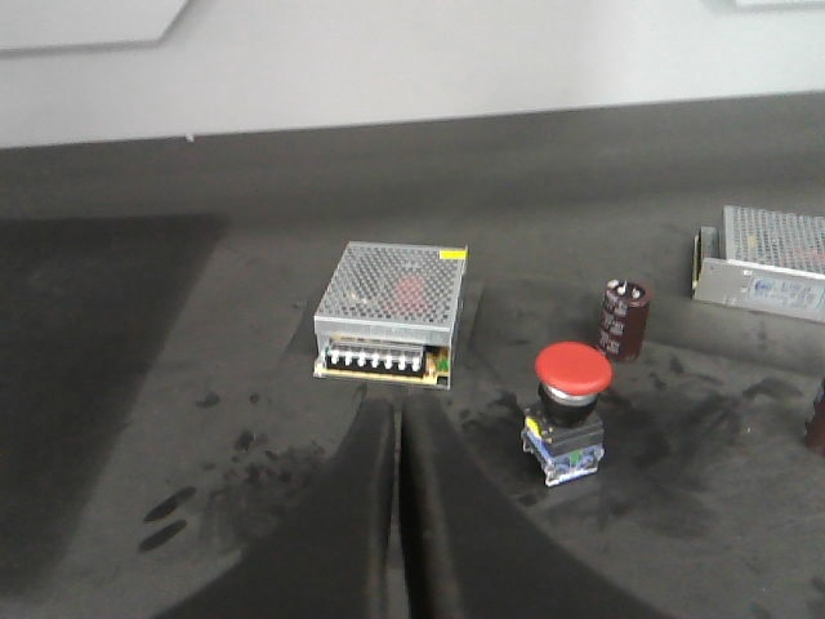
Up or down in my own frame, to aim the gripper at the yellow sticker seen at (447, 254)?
Go down.
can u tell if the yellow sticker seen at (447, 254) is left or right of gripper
From what I can see, right.
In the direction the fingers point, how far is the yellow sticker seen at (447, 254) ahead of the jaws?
Close to 375 mm.
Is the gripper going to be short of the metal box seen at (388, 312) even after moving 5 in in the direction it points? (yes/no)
yes
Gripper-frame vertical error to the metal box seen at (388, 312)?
It's 112 mm down in the gripper's frame.
